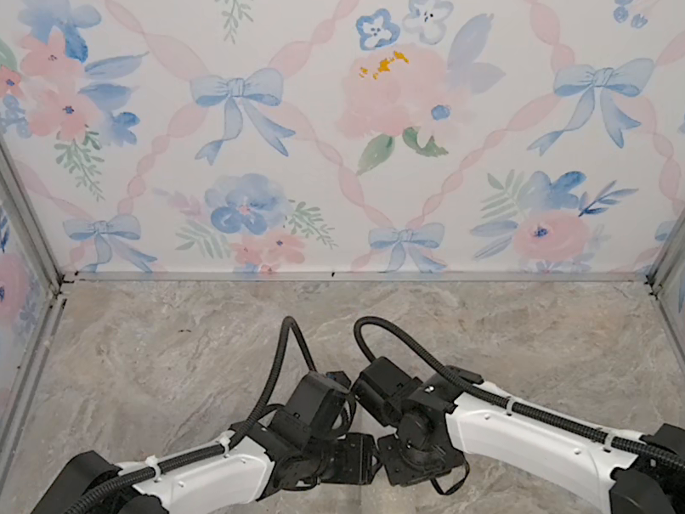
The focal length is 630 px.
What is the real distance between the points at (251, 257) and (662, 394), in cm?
76.6
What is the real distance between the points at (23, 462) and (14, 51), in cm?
61.3
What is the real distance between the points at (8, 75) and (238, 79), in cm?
34.1
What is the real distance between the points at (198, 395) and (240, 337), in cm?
13.5
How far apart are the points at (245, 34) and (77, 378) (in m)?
0.612
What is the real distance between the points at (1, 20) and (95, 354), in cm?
52.2
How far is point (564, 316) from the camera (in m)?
1.169
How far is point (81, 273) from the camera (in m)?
1.249
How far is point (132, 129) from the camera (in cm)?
102.2
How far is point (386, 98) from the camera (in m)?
0.986
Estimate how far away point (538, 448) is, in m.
0.562
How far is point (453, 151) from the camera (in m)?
1.058
